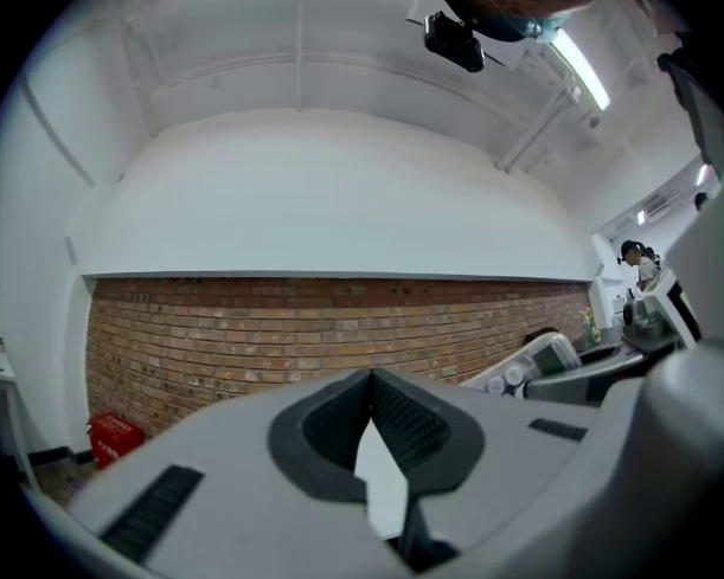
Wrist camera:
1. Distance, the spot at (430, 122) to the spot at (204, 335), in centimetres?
~246.0 cm.
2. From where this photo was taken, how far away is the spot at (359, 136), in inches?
~43.7 in.
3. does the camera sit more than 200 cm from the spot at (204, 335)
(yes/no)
No.
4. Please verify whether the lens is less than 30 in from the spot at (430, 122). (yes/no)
No.
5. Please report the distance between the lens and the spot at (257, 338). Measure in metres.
~0.765 m.
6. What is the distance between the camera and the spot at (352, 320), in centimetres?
~86.6 cm.
